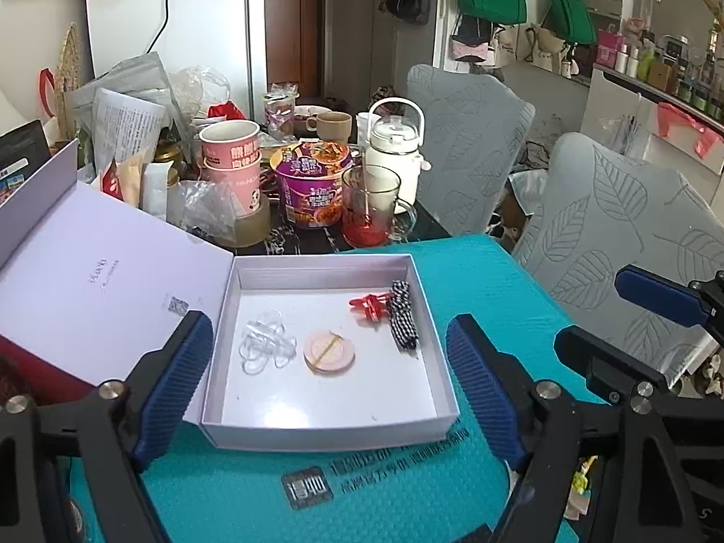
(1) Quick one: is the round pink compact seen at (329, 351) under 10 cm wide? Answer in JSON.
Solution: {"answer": true}
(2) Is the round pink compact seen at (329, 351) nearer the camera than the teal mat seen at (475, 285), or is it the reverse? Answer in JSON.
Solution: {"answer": "round pink compact"}
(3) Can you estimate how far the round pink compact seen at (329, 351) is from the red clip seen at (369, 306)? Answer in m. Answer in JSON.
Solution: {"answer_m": 0.074}
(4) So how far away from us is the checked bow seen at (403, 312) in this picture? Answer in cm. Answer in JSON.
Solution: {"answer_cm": 40.0}
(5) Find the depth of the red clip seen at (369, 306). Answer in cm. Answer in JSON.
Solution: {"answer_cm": 40.9}
